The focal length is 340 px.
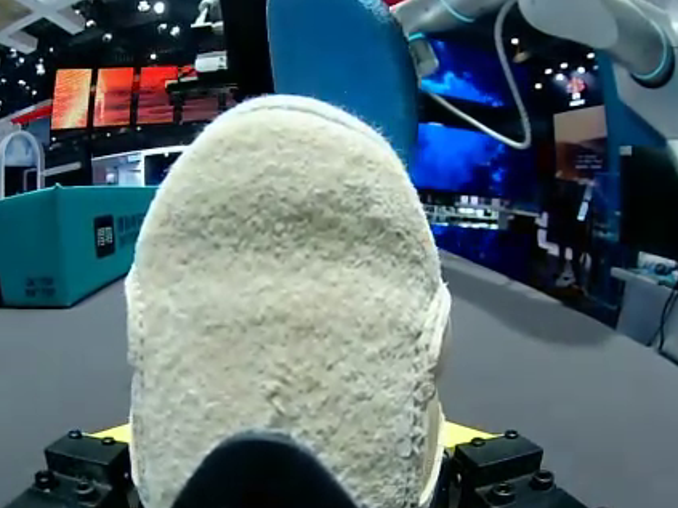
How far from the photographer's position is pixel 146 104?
14.464ft

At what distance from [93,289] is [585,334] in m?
0.568

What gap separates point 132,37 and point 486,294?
6172 mm

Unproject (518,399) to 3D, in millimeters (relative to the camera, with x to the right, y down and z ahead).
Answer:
(111, 84, 171)

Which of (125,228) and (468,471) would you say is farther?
(125,228)

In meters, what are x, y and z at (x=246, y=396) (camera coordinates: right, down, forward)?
(-0.015, 0.023, 0.049)

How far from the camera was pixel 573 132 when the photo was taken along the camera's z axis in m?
3.199

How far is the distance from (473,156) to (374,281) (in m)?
2.775

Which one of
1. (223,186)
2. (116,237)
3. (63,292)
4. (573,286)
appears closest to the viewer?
(223,186)

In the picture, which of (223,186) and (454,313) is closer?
(223,186)

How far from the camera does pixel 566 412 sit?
0.152m

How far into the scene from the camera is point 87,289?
333 mm

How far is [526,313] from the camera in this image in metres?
0.332

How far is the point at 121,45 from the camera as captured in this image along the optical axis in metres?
3.924

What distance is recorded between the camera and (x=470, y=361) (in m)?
0.224

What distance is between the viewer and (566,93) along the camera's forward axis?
3428 mm

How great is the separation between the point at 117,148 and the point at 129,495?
5.770 metres

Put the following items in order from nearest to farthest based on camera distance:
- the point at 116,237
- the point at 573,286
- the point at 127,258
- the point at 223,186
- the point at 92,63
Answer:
the point at 223,186
the point at 116,237
the point at 127,258
the point at 573,286
the point at 92,63

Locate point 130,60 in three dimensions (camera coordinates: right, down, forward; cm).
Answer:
(-323.7, -332.7, 410.5)

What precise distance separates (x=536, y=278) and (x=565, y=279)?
36.1cm

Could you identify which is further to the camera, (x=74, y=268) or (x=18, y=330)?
(x=74, y=268)

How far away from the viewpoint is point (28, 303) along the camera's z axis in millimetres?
277

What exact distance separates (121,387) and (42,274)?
241mm
